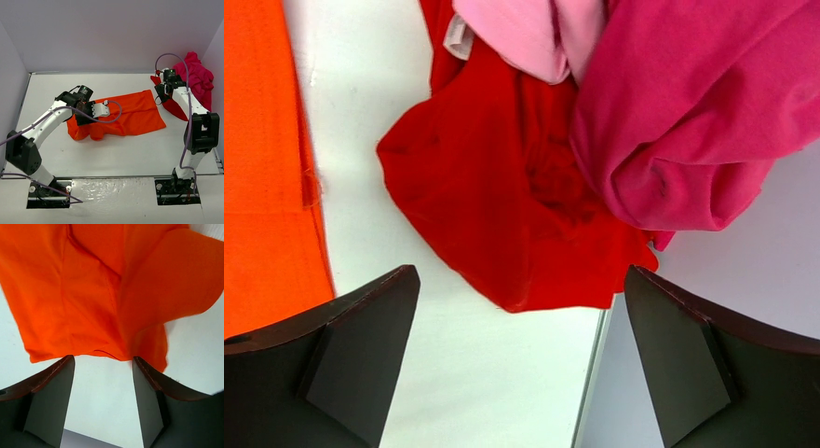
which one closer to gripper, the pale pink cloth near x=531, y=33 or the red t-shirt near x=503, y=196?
The red t-shirt.
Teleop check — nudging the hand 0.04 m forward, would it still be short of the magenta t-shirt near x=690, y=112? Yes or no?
Yes.
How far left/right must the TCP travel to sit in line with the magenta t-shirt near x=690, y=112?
0.092 m right.
